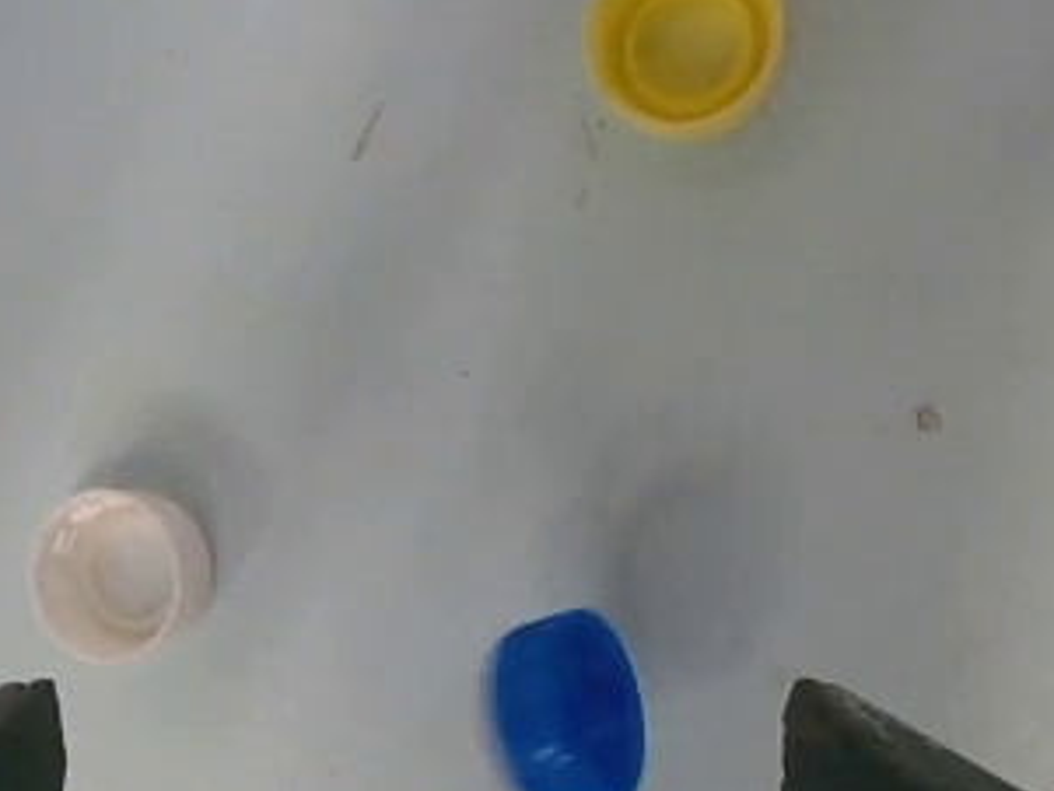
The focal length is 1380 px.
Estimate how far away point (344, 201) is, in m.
0.237
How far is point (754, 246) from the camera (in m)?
0.217
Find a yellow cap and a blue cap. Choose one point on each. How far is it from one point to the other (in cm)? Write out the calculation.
Yellow cap: at (688, 12), depth: about 21.2 cm
Blue cap: at (565, 684), depth: about 21.0 cm
Offset in the image plane: about 10.6 cm
Depth offset = 21.2 - 21.0 = 0.2 cm
Total distance = sqrt(offset in the image plane^2 + depth offset^2) = sqrt(10.6^2 + 0.2^2) = 10.6 cm
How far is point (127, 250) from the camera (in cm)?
25.1
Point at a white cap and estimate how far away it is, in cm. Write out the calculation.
Position in the image: (120, 561)
Opposite edges: (122, 491), (122, 659)
Span in the image = 659 - 491 = 168 px
Actual span: about 3.0 cm
Depth = focal length * actual span / span in the image = 1380 * 3.0 / 168 = 24.6 cm
